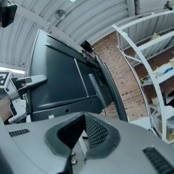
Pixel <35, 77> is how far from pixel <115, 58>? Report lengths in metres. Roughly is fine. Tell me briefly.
About 1.5 metres, straight-line.

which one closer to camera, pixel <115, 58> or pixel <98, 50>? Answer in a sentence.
That's pixel <115, 58>.

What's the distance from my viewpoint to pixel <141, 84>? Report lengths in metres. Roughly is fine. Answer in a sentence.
It's 0.9 metres away.

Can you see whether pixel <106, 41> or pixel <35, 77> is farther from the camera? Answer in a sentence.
Pixel <106, 41> lies farther out.

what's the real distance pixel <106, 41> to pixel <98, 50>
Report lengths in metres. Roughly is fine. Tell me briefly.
Close to 0.4 metres.

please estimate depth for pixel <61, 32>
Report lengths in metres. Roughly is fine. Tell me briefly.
Roughly 1.2 metres.

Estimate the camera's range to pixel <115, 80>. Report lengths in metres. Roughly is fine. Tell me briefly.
Around 1.3 metres.

